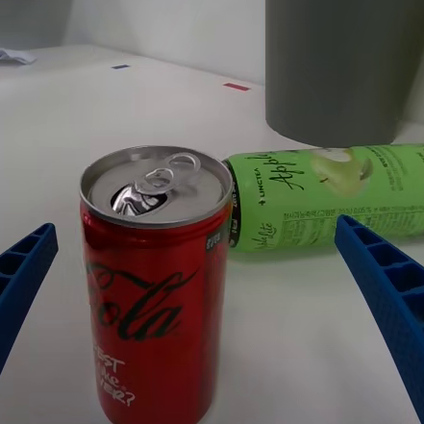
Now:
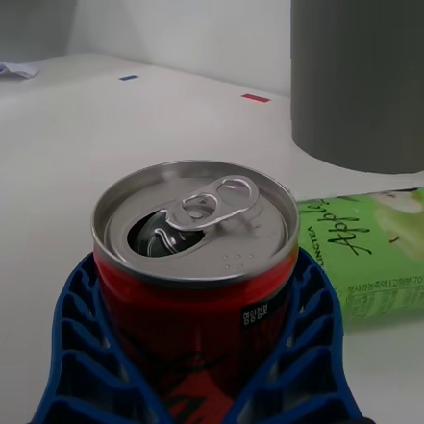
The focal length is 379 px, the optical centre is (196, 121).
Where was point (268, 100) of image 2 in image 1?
[248, 89]
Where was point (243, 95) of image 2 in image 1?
[225, 84]
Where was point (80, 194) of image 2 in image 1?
[72, 158]
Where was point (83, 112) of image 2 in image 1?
[76, 94]
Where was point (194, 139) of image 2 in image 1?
[177, 119]
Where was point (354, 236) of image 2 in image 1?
[291, 176]
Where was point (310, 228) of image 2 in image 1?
[256, 169]
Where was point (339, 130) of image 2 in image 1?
[304, 110]
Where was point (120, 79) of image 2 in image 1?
[112, 68]
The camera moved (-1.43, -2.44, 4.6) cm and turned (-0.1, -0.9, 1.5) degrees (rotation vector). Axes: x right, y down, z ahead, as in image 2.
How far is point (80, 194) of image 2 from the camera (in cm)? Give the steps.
Match in image 1: (72, 158)
Lens distortion: small
Corrected for the turn = (72, 158) rotated by (0.1, 0.9, -1.5) degrees = (80, 160)
Parallax in y = 160 - 194 = -34 px
Pixels from centre = 160 - 121 = 39 px
Depth = (focal length * move down - pixels from centre * move ahead) / parallax = (379 * (-2.44) - 39 * 4.6) / (-34) = (-924.76 - 179.4) / (-34) = -1104.16 / (-34) = 32.5 cm
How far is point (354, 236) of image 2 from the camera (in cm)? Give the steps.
Match in image 1: (291, 176)
Lens distortion: small
Corrected for the turn = (291, 176) rotated by (0.1, 0.9, -1.5) degrees = (299, 173)
Parallax in y = 173 - 236 = -63 px
Pixels from centre = 173 - 121 = 52 px
Depth = (focal length * move down - pixels from centre * move ahead) / parallax = (379 * (-2.44) - 52 * 4.6) / (-63) = (-924.76 - 239.2) / (-63) = -1163.96 / (-63) = 18.5 cm
